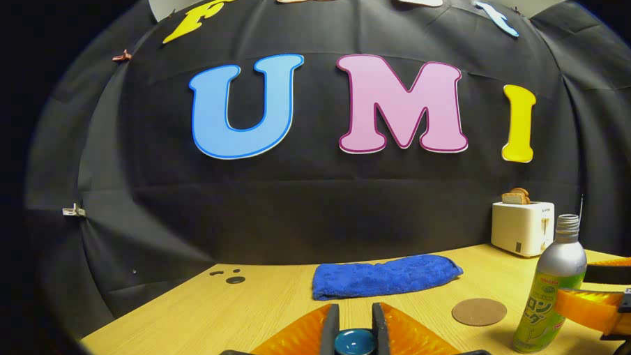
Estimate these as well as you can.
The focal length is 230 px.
### Which is closer: the surface at column 323, row 190, the lifted teacup lid near column 355, row 344? Format: JSON
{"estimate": "lifted teacup lid near column 355, row 344"}

### Can you tell me which is farther away, the surface at column 314, row 282 or the surface at column 459, row 111? Format: JSON
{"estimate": "surface at column 459, row 111"}

### For this image, is the surface at column 400, row 162 less than 300 millimeters away from the camera? Format: JSON
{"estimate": false}

### Tell me how far into the scene the surface at column 352, row 166 sits, measured from the camera. In mm, please. Format: JSON
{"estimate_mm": 547}

